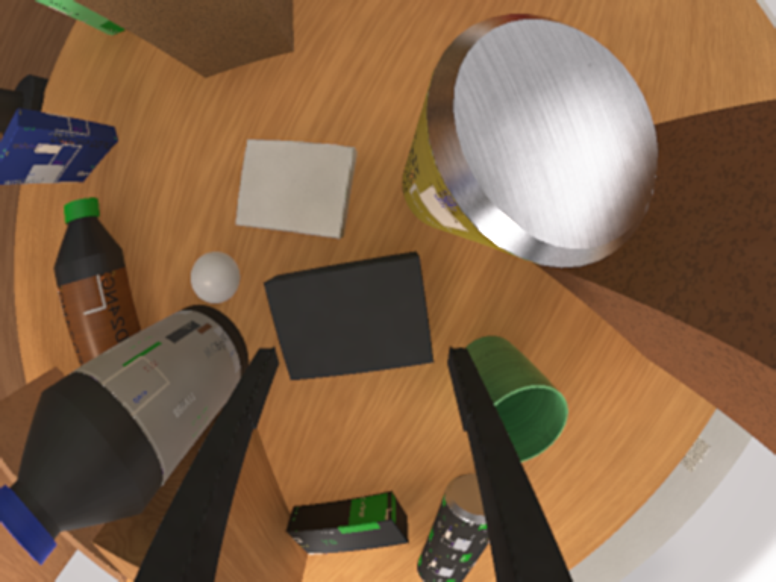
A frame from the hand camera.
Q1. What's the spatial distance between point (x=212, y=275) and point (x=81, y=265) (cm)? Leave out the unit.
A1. 10.2

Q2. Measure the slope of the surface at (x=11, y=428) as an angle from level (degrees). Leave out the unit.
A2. 90

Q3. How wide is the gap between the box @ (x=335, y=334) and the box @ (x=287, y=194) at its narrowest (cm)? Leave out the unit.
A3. 1.5

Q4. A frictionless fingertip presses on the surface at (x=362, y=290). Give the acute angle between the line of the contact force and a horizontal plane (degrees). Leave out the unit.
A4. 90

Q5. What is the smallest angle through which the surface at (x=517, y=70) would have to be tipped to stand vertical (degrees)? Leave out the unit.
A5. 90

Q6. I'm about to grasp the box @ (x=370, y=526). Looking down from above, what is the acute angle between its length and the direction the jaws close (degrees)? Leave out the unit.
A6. 20

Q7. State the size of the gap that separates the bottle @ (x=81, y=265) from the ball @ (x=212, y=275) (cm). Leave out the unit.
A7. 6.5

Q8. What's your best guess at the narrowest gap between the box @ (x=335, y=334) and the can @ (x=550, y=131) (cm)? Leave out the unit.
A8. 1.6

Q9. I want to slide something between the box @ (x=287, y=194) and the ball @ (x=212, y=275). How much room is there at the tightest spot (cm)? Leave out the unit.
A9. 1.9

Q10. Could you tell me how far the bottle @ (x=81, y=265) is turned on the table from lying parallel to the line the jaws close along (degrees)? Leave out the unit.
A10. 84

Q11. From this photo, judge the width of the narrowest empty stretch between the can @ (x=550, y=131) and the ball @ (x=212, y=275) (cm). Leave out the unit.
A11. 10.6

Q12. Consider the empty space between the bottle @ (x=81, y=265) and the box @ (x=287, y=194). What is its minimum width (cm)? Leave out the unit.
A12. 10.0

